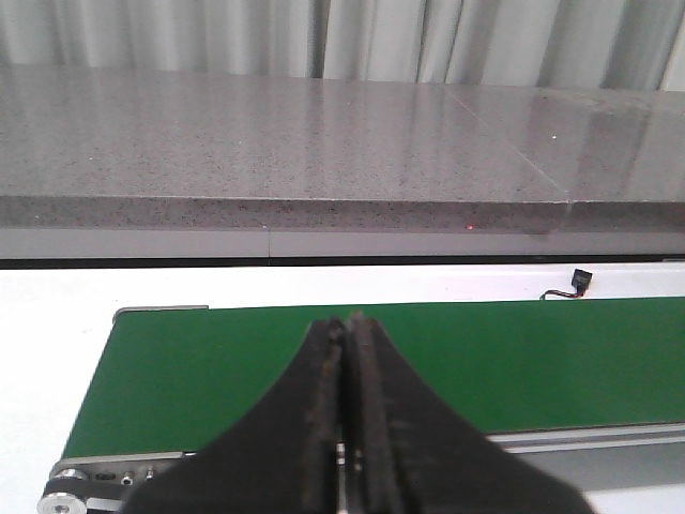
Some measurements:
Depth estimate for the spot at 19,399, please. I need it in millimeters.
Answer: 450
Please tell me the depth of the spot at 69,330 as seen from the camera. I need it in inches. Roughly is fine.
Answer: 21
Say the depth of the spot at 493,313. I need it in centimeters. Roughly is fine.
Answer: 49
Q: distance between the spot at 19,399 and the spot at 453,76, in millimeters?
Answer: 1075
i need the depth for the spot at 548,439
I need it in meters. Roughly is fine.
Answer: 0.37
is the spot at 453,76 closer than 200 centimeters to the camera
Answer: yes
